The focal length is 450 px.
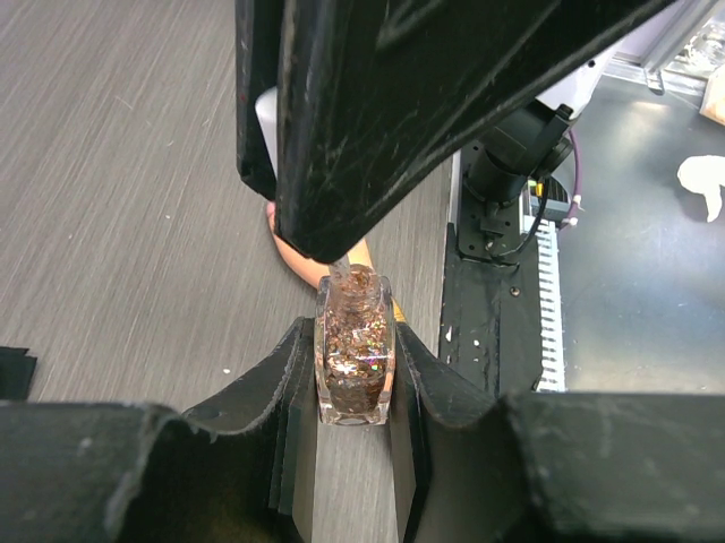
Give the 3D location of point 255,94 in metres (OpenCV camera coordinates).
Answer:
(-0.019, -0.031, 0.077)

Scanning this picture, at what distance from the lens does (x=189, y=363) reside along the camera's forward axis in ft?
1.284

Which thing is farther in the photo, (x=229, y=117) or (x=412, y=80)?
(x=229, y=117)

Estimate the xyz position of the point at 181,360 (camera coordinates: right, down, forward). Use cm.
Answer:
(-16.0, 7.6, 39.1)

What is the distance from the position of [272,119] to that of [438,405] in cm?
5.5

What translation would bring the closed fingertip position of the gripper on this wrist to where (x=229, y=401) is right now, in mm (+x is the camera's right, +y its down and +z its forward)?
(-21, 5, -69)

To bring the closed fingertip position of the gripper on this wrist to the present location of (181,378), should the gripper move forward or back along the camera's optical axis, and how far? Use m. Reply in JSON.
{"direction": "forward", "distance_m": 0.235}

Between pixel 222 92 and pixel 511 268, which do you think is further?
pixel 222 92

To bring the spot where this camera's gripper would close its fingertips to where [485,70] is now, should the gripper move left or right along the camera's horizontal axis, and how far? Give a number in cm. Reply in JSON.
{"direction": "right", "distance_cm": 2.2}

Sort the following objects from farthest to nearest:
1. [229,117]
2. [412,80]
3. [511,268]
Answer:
[229,117], [511,268], [412,80]

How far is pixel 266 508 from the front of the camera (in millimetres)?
67

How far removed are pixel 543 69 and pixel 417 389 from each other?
6.1 cm

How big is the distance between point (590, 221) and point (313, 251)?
528 mm

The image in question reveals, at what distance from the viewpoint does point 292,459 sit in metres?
0.084

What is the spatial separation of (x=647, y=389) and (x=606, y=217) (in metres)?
0.203

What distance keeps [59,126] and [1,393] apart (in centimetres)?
28.8

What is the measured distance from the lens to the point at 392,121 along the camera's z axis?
0.221 ft

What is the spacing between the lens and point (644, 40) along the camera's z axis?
0.638 metres

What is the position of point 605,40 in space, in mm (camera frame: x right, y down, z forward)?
(39, -38, 71)

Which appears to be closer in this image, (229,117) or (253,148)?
(253,148)

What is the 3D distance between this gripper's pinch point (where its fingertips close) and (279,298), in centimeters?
29.0

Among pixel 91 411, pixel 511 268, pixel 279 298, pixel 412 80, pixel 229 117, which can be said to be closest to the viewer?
pixel 91 411

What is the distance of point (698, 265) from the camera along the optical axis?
51.8 cm

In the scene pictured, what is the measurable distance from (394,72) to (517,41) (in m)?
0.022

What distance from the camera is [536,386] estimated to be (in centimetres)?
42.2

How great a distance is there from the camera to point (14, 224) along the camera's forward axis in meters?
0.423

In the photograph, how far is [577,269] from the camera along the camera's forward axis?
492 millimetres
